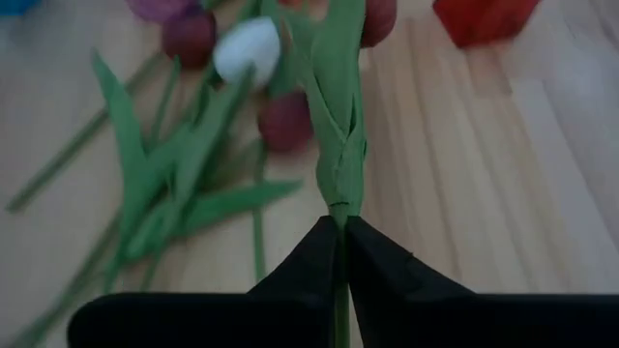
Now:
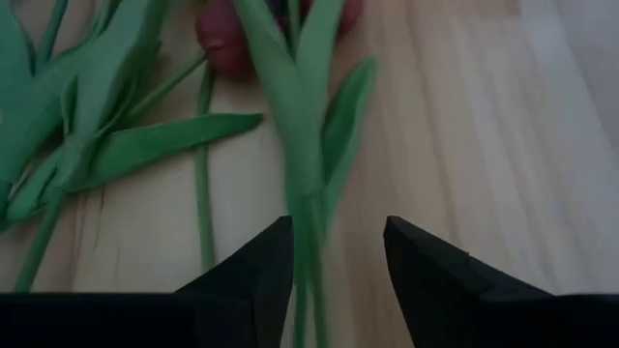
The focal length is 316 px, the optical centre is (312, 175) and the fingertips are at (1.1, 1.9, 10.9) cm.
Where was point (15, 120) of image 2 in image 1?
[135, 186]
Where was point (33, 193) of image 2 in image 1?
[143, 238]
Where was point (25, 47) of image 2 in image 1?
[142, 137]
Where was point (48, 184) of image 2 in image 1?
[155, 231]
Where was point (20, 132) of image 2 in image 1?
[138, 195]
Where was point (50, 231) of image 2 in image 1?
[155, 264]
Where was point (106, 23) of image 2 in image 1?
[196, 122]
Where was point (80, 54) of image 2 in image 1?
[178, 144]
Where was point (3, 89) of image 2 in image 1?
[127, 165]
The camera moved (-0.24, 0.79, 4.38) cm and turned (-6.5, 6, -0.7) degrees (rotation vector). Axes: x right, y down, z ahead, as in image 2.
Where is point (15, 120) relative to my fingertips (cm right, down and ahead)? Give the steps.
Match in image 1: (135, 186)
Lens distortion: small
Corrected for the turn = (135, 186) rotated by (6.5, -6, 0.7) degrees = (88, 147)
Disparity in x = 88 − 15 = 73 px
Pixels from centre = 88 − 312 = -224 px
Depth = (focal length × move right − pixels from centre × move ahead) ÷ disparity = (316 × (-0.24) − (-224) × 4.38) ÷ 73 = (-75.84 − (-981.12)) ÷ 73 = 905.28 ÷ 73 = 12.4 cm
Right of the camera ≈ -11.8 cm
Down from the camera ≈ -2.2 cm
From the fingertips = (right, down, depth) − fingertips = (-11.8, -2.2, 12.4) − (1.1, 1.9, 10.9) = (-12.9, -4.1, 1.5) cm
Between the fingers? no
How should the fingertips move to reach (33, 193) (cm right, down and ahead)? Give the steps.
Match in image 1: (143, 238)
Lens distortion: small
Corrected for the turn = (143, 238) rotated by (6.5, -6, 0.7) degrees = (100, 202)
Disparity in x = 100 − 33 = 67 px
Pixels from centre = 100 − 312 = -212 px
Depth = (focal length × move right − pixels from centre × move ahead) ÷ disparity = (316 × (-0.24) − (-212) × 4.38) ÷ 67 = (-75.84 − (-928.56)) ÷ 67 = 852.72 ÷ 67 = 12.7 cm
Right of the camera ≈ -11.4 cm
Down from the camera ≈ 0.8 cm
From the fingertips = (right, down, depth) − fingertips = (-11.4, 0.8, 12.7) − (1.1, 1.9, 10.9) = (-12.5, -1.1, 1.8) cm
Between the fingers? no
